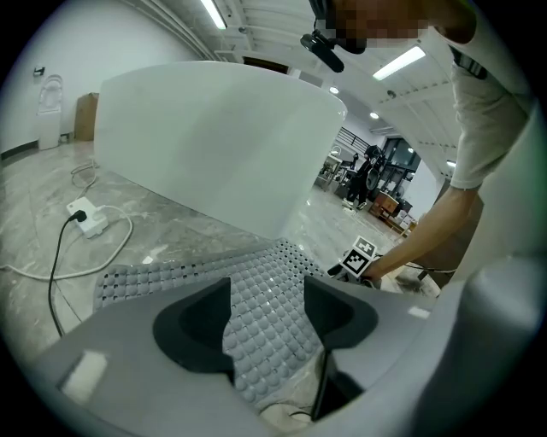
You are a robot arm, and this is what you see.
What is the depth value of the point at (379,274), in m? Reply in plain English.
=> In camera coordinates, the point at (379,274) has a depth of 0.288 metres.
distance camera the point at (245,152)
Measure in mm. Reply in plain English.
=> Seen from the camera, the point at (245,152) lies at a depth of 387 millimetres.
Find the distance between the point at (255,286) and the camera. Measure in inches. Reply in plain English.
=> The estimated depth of the point at (255,286) from the camera is 12.9 inches.
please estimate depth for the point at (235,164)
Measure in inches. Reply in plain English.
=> Relative to the camera, the point at (235,164) sits at a depth of 16.0 inches.
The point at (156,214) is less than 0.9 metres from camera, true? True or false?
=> true
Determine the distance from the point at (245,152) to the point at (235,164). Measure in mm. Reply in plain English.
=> A straight line from the point at (245,152) to the point at (235,164) would be 53 millimetres long.
